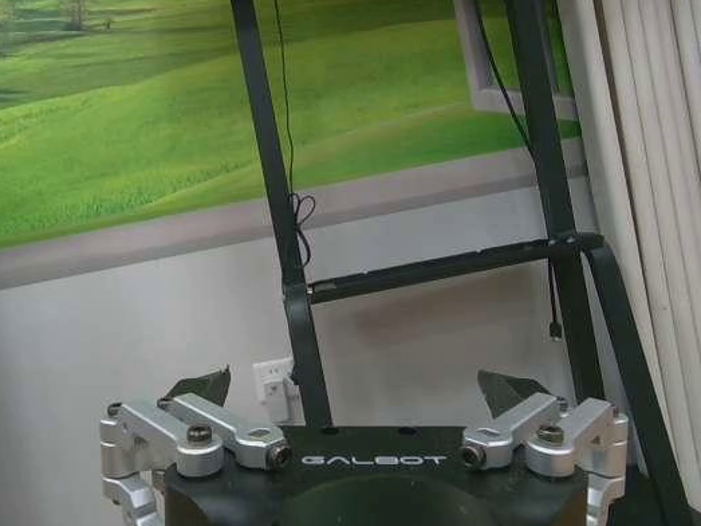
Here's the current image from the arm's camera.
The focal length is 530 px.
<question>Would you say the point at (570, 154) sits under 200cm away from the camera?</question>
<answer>Yes</answer>
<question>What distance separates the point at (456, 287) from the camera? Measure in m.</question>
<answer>The point at (456, 287) sits about 1.121m away.</answer>
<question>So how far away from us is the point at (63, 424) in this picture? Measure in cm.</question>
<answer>Around 109.3cm.</answer>
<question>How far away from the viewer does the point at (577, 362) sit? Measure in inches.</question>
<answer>I'd estimate 40.5in.</answer>
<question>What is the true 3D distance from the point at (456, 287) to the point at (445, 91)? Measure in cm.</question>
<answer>It's about 41.2cm.</answer>
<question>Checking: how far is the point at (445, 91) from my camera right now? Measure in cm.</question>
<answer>The camera is 110.3cm from the point at (445, 91).</answer>
